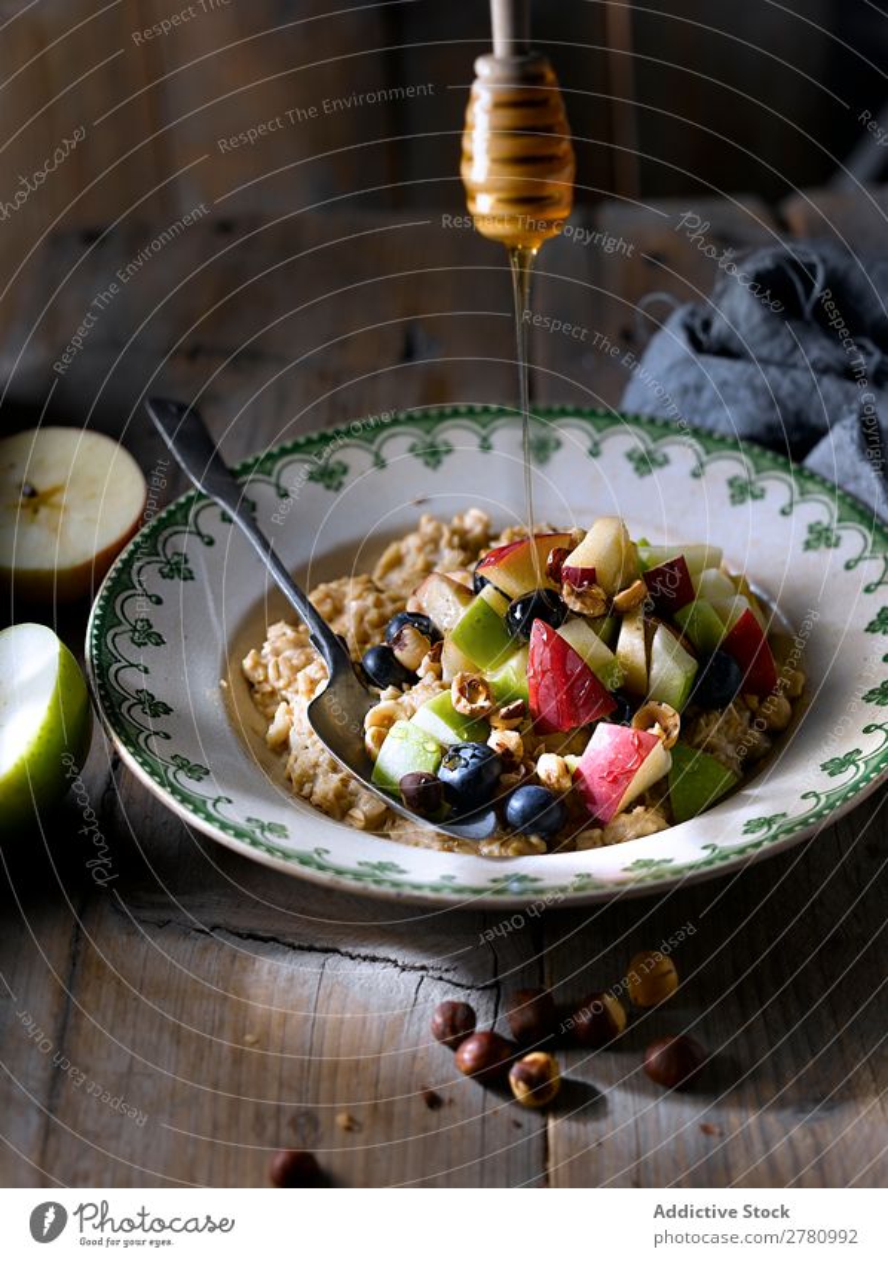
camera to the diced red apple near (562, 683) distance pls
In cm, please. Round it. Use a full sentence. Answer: The distance between the lens and the diced red apple near (562, 683) is 58 centimeters.
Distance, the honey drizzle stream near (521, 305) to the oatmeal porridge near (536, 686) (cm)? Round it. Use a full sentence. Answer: The estimated distance from the oatmeal porridge near (536, 686) to the honey drizzle stream near (521, 305) is 10 centimeters.
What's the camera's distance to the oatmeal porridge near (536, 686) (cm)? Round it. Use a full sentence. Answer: In camera coordinates, the oatmeal porridge near (536, 686) has a depth of 58 centimeters.
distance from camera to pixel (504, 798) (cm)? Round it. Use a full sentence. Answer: In camera coordinates, pixel (504, 798) has a depth of 56 centimeters.
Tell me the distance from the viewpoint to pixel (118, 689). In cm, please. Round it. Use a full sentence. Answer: Pixel (118, 689) sits 59 centimeters from the camera.
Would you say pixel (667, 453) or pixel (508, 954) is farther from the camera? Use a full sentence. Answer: Given pixel (667, 453) and pixel (508, 954), the farther one from the lens is pixel (667, 453).
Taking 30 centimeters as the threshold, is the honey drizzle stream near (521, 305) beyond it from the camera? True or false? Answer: true
